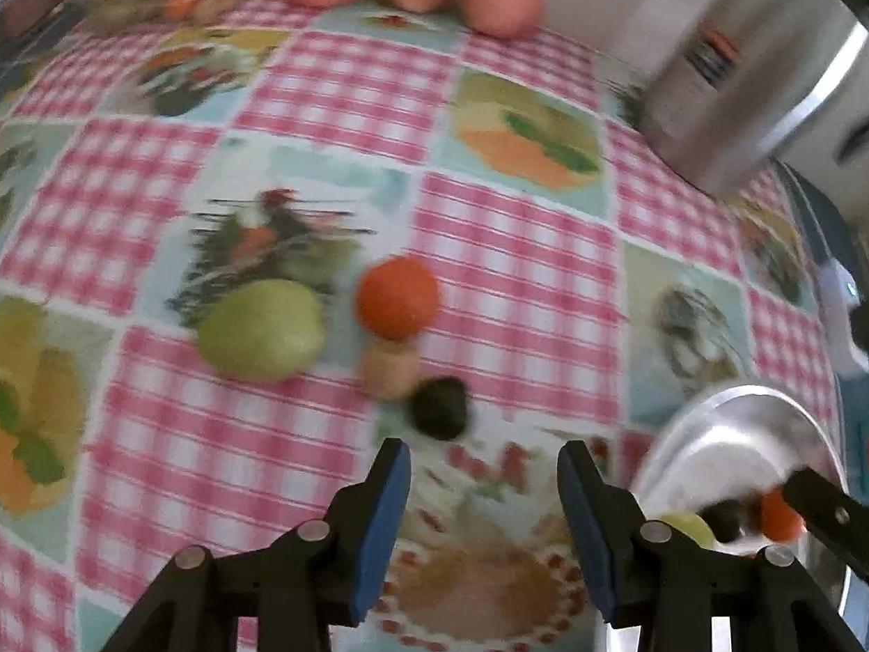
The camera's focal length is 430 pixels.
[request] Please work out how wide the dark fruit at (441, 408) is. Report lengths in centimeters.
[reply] roughly 2.6 centimeters
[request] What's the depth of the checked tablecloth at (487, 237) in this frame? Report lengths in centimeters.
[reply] roughly 22.2 centimeters
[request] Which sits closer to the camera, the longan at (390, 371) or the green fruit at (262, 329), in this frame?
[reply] the green fruit
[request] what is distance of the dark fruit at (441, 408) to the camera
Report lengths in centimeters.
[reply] roughly 16.4 centimeters
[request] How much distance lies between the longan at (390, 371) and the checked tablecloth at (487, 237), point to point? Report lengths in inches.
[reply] roughly 3.8 inches
